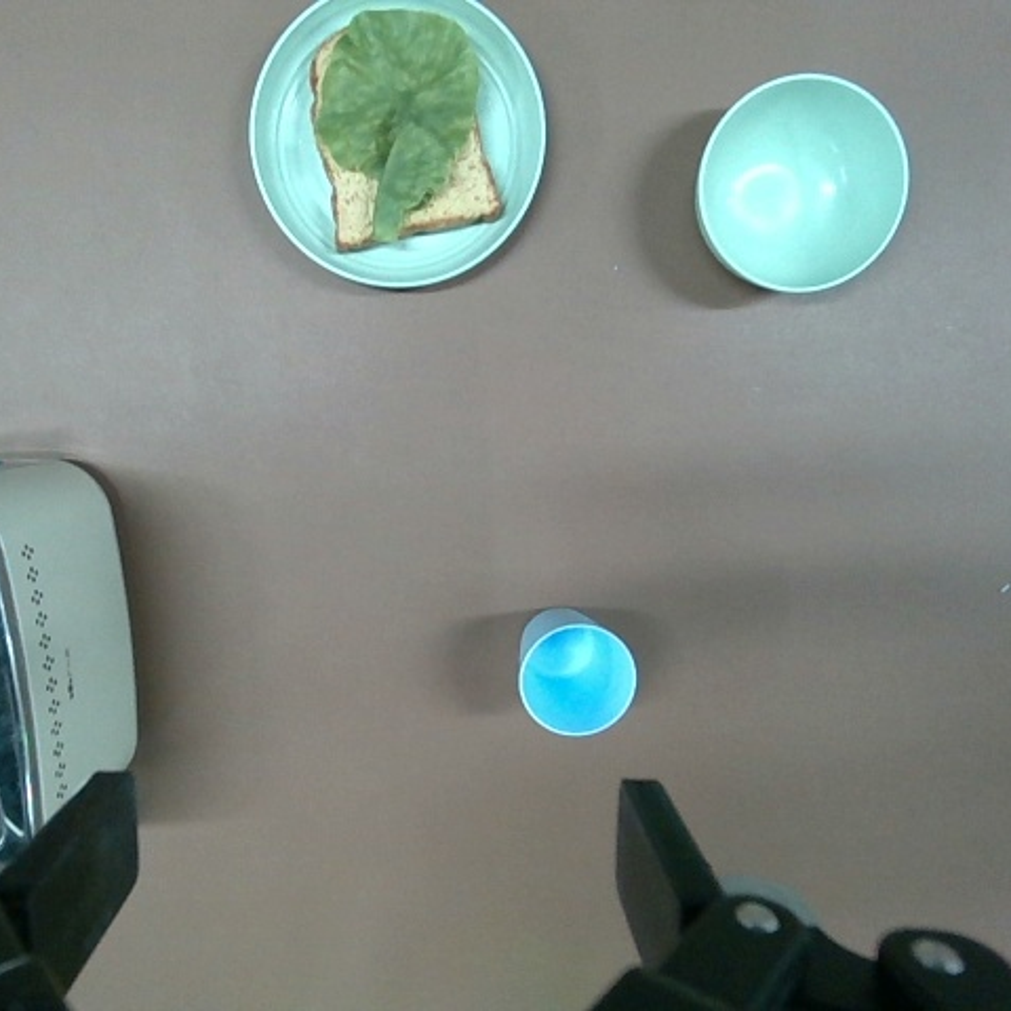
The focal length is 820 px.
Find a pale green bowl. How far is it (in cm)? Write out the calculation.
Position in the image: (805, 167)
Edges: (803, 74), (803, 291)
Size in pixels = 291 - 74 = 217 px
Real size ~ 13.6 cm
Depth = focal length * real size / size in pixels = 820 * 13.6 / 217 = 51.4 cm
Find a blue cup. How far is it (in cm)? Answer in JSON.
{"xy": [576, 675], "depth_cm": 60.5}
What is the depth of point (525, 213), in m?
0.575
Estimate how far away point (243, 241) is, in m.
0.579
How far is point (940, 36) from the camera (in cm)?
55.8
